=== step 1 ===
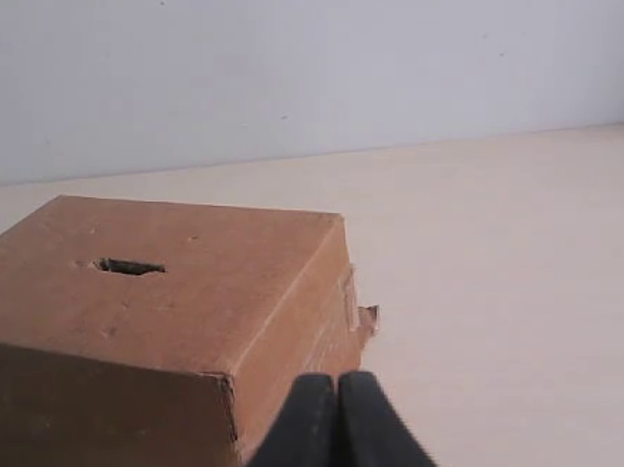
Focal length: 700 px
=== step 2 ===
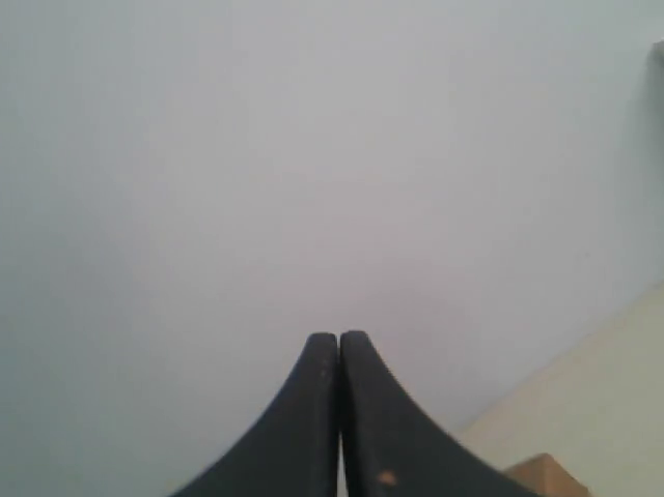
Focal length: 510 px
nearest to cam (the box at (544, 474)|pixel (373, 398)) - pixel (373, 398)
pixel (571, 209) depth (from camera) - 63.6 centimeters
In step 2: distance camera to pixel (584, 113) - 61.2 centimeters
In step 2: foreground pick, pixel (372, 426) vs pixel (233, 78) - pixel (372, 426)
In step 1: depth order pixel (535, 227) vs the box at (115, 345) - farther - pixel (535, 227)
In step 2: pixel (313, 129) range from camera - 67.4 centimeters
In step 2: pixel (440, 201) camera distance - 66.6 centimeters
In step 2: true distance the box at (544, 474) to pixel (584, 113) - 42.9 centimeters
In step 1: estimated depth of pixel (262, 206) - 63.4 centimeters
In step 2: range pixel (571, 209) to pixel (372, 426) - 63.2 centimeters
